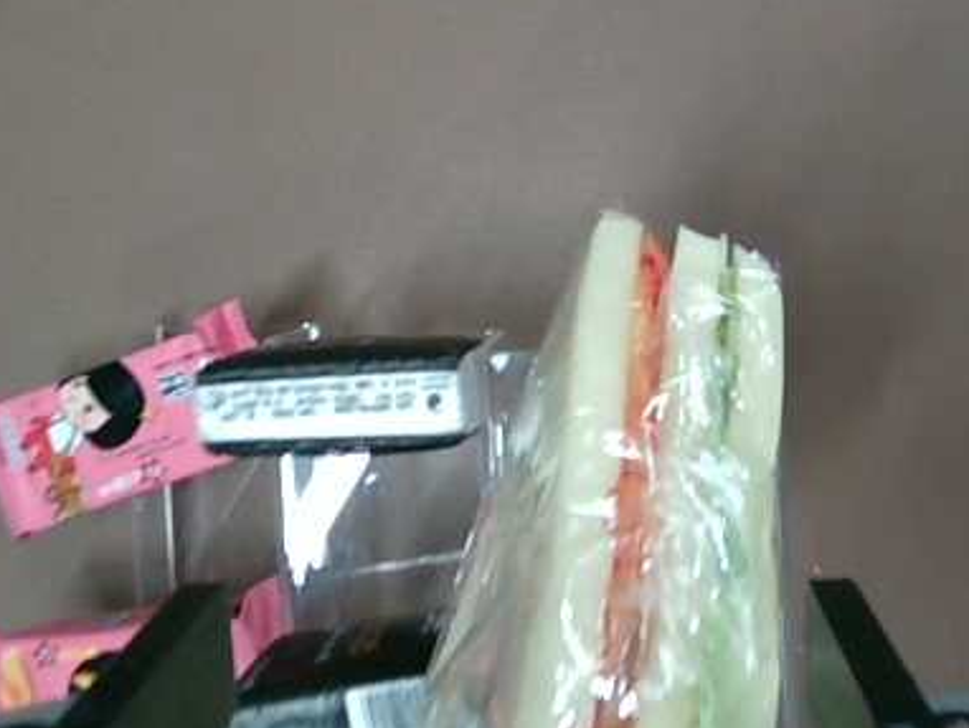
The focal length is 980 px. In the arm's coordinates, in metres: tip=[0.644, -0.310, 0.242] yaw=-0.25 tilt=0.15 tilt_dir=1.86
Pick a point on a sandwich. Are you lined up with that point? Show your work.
Sandwich: pixel (630, 612)
Going straight down, the gripper lands at: (545, 550)
Gap right in the picture ≈ 0.015 m
Gap up in the picture ≈ -0.011 m
Picture right, in the arm's axes = (cos(yaw), sin(yaw)) = (cos(-0.25), sin(-0.25)) = (0.969, -0.247)
Picture up, in the arm's axes = (-sin(yaw), cos(yaw)) = (0.247, 0.969)
Move = gap right × picture right + gap up × picture up = 0.015 × (0.969, -0.247) + (-0.011) × (0.247, 0.969) = (0.012, -0.014) m
Goal = tip + move = (0.644, -0.310) + (0.012, -0.014) = (0.656, -0.324) m
Distance to move = √(0.012² + (-0.014)²) = 0.018 m
Lined up (within 0.02 m)? 0.018 < 0.02, so yes
